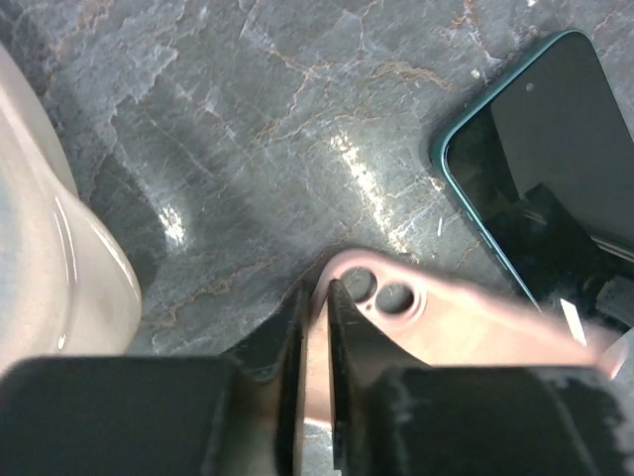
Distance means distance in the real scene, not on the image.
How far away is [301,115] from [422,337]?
4.19 inches

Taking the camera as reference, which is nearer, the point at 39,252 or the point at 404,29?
the point at 39,252

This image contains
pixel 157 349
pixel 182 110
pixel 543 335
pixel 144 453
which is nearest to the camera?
pixel 144 453

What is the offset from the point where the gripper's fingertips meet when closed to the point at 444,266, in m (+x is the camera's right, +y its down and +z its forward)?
(0.053, -0.007, 0.016)

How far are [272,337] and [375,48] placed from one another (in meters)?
0.102

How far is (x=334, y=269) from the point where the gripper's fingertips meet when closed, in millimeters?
10

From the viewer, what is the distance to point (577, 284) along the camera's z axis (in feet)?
0.583

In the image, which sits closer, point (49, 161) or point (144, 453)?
point (144, 453)

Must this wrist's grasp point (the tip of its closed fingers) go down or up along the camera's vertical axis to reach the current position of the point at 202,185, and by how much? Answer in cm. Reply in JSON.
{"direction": "up", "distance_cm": 3.7}

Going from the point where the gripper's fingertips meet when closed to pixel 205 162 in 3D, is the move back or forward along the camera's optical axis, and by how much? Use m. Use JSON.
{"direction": "back", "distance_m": 0.019}

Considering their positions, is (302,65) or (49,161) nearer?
(49,161)

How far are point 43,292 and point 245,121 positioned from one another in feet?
0.262

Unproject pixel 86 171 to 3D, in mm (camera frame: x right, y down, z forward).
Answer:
(-75, -22, 123)

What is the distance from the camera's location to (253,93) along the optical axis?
0.128 metres

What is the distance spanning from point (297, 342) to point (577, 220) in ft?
0.469

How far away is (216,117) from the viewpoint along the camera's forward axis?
12.7 centimetres

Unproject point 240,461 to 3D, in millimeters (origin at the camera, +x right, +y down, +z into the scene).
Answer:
(-8, 22, 38)

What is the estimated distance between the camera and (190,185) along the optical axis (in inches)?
5.19

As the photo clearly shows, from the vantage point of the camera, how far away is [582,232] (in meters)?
0.169

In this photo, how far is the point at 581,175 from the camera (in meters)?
0.158

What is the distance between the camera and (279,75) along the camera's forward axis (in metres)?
0.128

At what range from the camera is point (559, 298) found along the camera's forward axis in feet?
0.585

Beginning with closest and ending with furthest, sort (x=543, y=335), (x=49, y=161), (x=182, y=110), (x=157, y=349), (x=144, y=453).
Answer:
(x=144, y=453) < (x=49, y=161) < (x=182, y=110) < (x=157, y=349) < (x=543, y=335)

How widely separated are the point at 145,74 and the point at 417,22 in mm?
92

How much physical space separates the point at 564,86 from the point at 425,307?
3.93 inches

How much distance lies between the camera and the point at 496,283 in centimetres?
17.4

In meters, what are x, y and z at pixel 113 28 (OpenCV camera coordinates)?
(-0.062, -0.063, 0.114)
